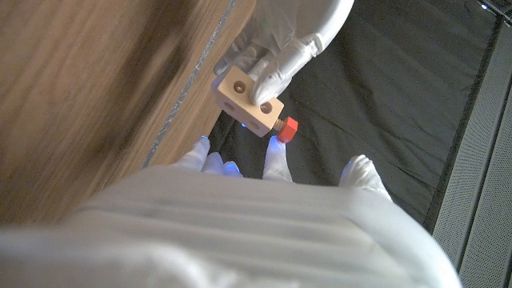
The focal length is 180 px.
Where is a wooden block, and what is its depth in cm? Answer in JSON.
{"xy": [254, 116], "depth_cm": 16.7}
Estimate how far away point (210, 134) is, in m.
0.580
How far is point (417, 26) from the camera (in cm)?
70.4
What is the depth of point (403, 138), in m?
0.655
